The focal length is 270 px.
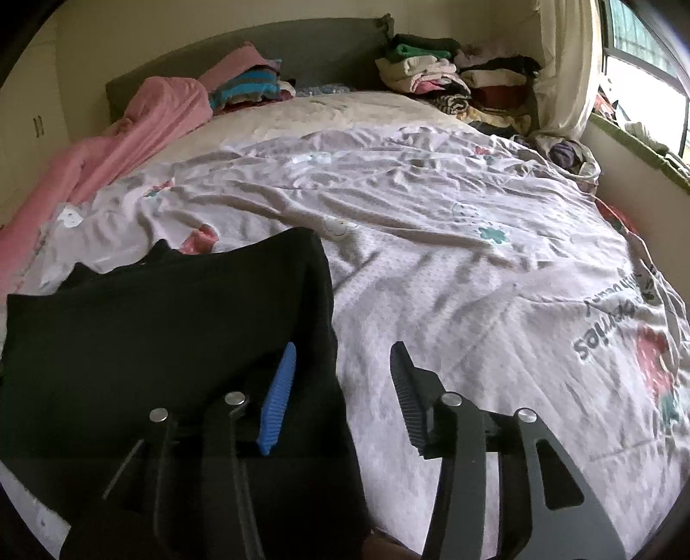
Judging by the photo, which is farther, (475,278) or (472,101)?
(472,101)

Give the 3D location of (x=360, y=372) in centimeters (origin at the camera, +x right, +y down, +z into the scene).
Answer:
(0.9, 4.9, 14.0)

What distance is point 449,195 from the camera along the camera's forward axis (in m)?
0.28

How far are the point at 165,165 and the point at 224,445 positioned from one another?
607 mm

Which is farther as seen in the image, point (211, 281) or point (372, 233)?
point (372, 233)

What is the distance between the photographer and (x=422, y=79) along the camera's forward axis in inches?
40.91

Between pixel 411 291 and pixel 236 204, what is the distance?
21.9 centimetres

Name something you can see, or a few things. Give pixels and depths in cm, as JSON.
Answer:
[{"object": "bed", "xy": [453, 267], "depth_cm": 19.1}, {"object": "pink blanket", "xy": [142, 120], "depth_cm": 63.4}]

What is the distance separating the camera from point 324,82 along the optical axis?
53.38 inches

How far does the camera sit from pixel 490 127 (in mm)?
1112

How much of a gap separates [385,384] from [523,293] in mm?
126

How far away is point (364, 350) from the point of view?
0.15 metres

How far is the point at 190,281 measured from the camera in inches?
6.49

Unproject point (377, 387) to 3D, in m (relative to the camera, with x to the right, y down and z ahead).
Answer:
(0.019, 0.056, 0.133)

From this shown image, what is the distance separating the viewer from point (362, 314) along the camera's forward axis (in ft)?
0.55

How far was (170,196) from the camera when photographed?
13.00 inches

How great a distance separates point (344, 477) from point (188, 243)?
9.55 inches

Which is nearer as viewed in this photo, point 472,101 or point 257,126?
point 257,126
